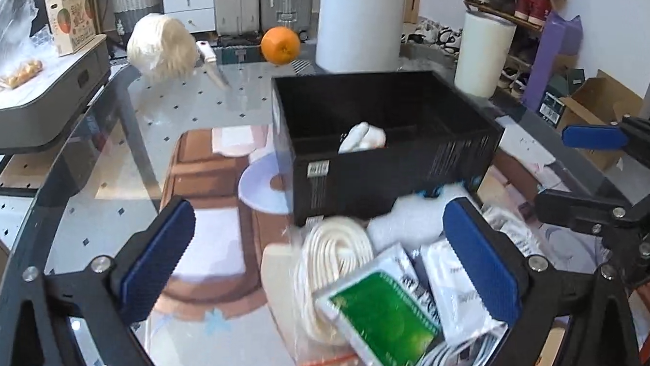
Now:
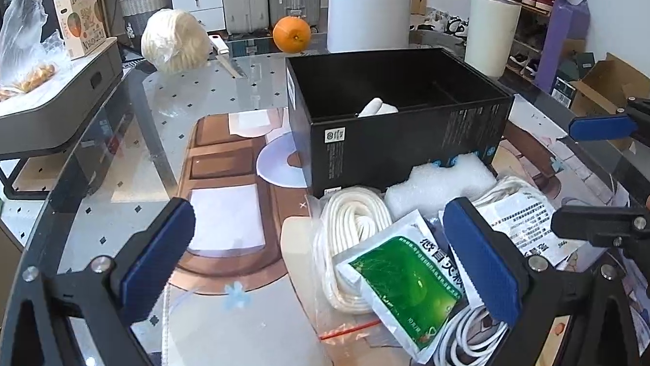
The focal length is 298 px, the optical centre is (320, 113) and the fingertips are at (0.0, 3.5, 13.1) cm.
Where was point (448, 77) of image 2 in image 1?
[437, 103]
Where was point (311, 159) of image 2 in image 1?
[293, 186]
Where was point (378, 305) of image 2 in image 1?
[356, 340]
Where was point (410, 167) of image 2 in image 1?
[394, 198]
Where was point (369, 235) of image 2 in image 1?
[349, 269]
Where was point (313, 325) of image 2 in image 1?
[291, 355]
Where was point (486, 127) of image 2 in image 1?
[474, 158]
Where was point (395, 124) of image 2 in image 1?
[380, 157]
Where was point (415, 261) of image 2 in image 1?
[394, 298]
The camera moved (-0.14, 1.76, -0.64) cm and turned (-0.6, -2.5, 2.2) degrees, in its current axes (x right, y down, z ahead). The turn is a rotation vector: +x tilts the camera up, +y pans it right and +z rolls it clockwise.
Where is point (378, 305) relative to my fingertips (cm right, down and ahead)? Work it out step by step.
In image 1: (356, 340)
Lens distortion: too large to triangulate
Depth ≈ 12.9 cm
Right of the camera ≈ 3.0 cm
Down from the camera ≈ 10.0 cm
From the fingertips = (right, down, depth) - fingertips = (3.0, 10.0, 12.9) - (0.0, 3.5, 13.1) = (3.0, 6.5, -0.2) cm
Is that point where the fingertips would close? no
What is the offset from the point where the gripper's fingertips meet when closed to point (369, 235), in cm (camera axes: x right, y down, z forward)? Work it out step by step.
In image 1: (349, 269)
Lens distortion: too large to triangulate
Depth ≈ 17.3 cm
Right of the camera ≈ 3.1 cm
Down from the camera ≈ 7.6 cm
From the fingertips = (right, down, depth) - fingertips = (3.1, 7.6, 17.3) - (0.0, 3.5, 13.1) = (3.1, 4.1, 4.2) cm
Is that point where the fingertips would close? no
